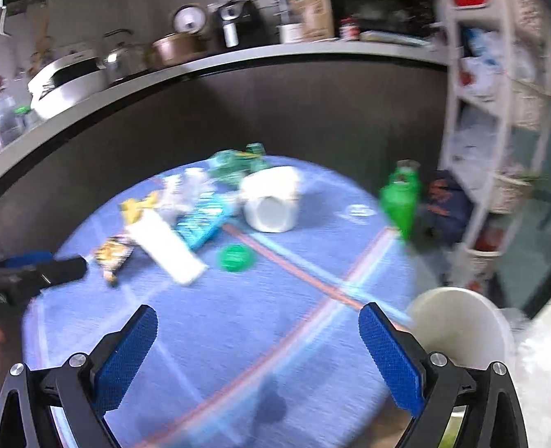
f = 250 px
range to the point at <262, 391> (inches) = 6.6
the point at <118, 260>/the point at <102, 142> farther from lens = point at <102, 142>
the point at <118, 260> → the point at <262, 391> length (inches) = 9.6
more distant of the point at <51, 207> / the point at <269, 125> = point at <269, 125>
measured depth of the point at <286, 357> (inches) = 7.5
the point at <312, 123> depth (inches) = 42.1
